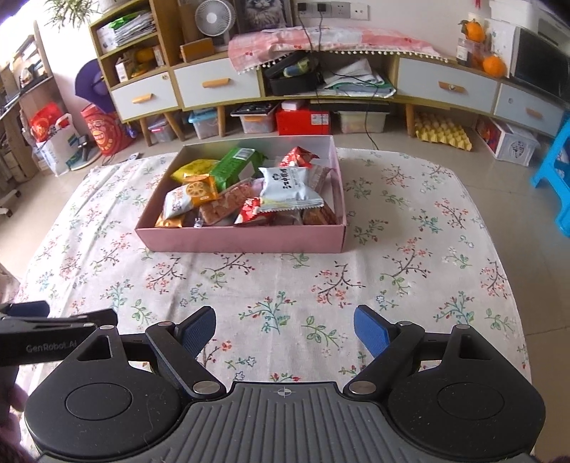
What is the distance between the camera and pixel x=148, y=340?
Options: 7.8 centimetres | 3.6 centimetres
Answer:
7.8 centimetres
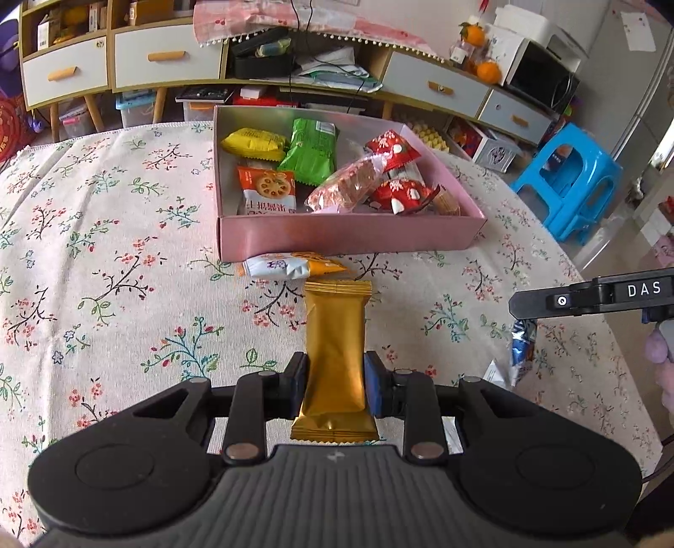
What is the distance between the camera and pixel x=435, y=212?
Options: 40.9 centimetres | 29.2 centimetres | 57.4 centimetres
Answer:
29.2 centimetres
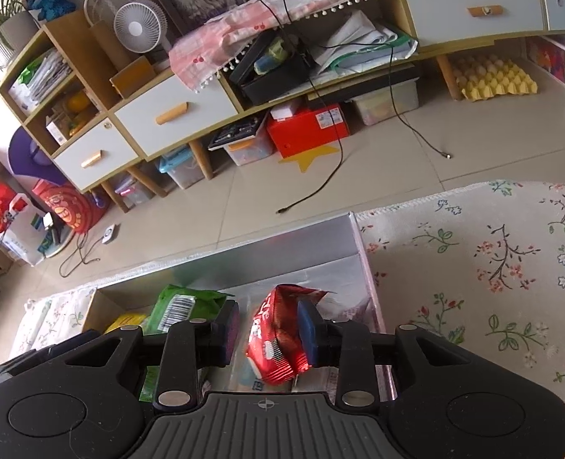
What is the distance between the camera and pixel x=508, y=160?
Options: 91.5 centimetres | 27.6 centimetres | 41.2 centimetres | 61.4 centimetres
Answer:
61.4 centimetres
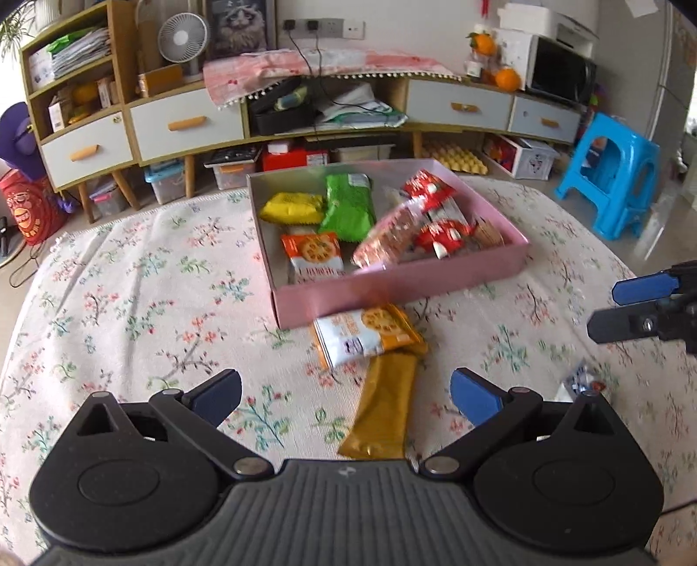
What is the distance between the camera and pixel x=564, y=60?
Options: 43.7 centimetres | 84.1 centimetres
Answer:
84.1 centimetres
